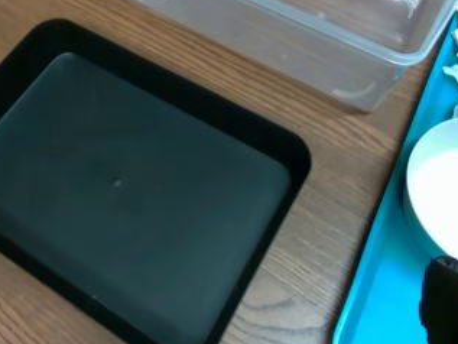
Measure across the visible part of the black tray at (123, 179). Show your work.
Real span ≈ 19.6 cm
Edges: (47, 284), (162, 68)
Span in pixels = √((162 − 47)² + (284 − 68)²) = 245 px
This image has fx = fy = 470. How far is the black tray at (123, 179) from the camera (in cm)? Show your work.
Distance = focal length × real span / span in pixels = 470 × 19.6 / 245 = 37.6 cm
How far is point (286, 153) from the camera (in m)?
0.38
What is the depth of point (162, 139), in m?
0.41
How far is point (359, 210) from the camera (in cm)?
37.2
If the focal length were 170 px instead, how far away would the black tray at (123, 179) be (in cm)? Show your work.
Distance = focal length × real span / span in pixels = 170 × 19.6 / 245 = 13.6 cm
